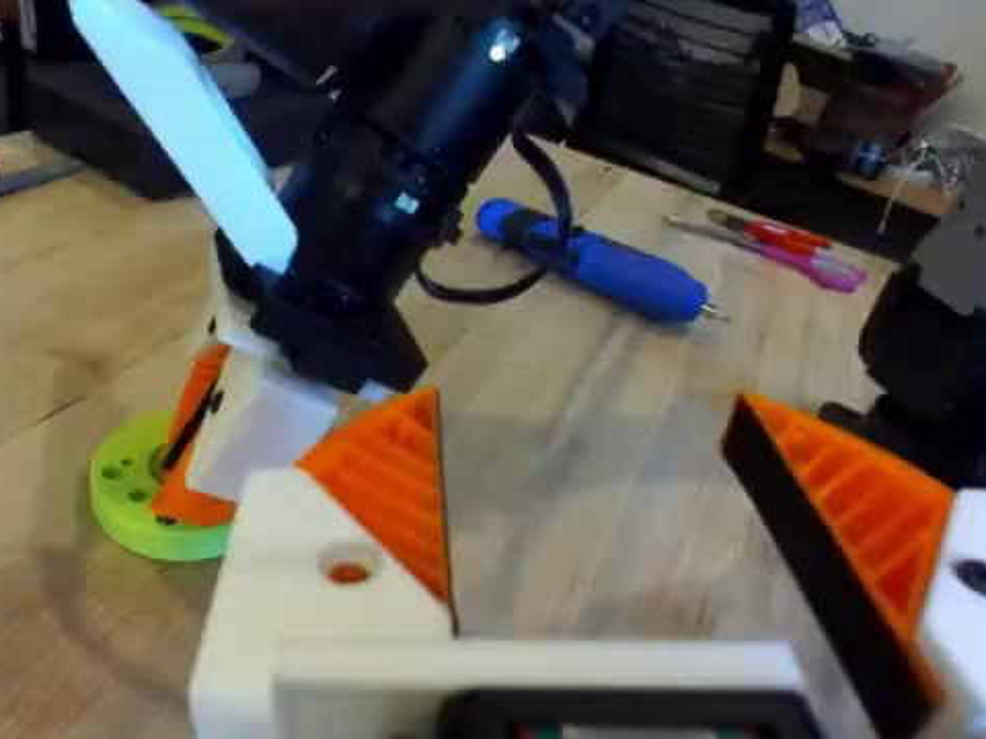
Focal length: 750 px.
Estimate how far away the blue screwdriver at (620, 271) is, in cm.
64.6
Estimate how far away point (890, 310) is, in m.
0.371
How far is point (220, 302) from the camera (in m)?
0.259
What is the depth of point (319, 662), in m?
0.092
